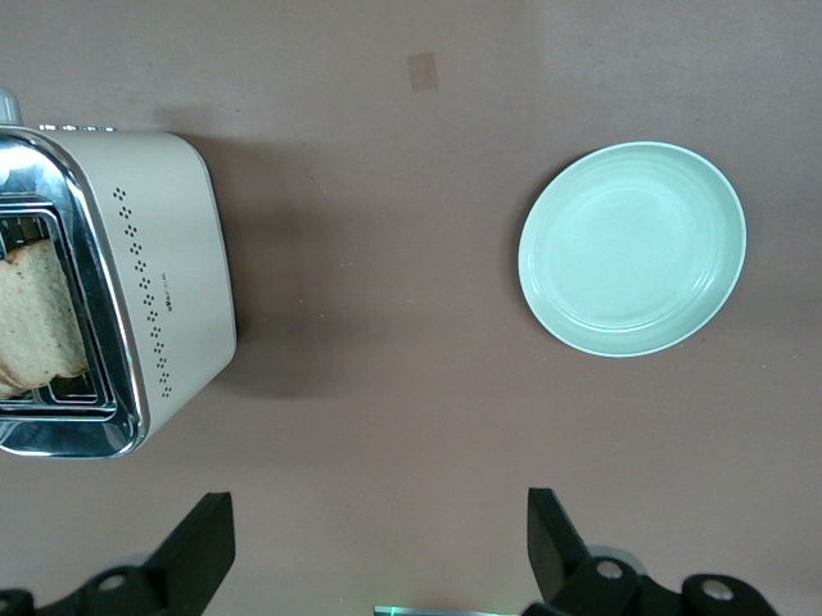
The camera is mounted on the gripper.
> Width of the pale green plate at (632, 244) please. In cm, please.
Roughly 19.8 cm.
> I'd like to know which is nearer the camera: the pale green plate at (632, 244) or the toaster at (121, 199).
The toaster.
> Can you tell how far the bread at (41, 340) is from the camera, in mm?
Roughly 347 mm.
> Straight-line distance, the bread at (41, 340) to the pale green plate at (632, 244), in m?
Roughly 0.486 m.
